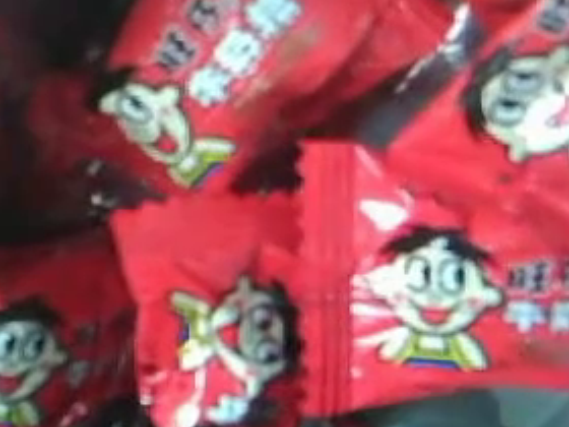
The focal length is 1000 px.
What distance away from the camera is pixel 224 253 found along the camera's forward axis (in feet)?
0.339

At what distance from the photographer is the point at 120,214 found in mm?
105

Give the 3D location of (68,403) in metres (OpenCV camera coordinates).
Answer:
(-0.023, 0.020, 0.106)

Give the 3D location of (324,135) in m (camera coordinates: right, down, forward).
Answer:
(0.004, -0.008, 0.101)

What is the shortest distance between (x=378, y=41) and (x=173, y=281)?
0.104 feet

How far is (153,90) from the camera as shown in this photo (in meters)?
0.095

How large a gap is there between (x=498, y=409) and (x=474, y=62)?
0.048 m

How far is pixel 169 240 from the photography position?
0.340ft

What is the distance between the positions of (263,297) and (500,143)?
0.028m

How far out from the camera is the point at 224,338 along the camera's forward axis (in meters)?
0.102

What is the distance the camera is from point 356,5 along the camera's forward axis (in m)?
0.093

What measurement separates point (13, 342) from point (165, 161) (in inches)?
0.93

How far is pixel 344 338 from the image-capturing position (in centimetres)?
10.2

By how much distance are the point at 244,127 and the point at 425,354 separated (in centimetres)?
2.9

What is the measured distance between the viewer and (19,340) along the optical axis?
9.9cm

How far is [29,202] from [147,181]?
0.047ft

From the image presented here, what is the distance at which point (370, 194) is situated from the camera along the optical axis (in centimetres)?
10.0

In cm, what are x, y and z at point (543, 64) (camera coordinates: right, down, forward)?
(2.3, -1.4, 9.2)
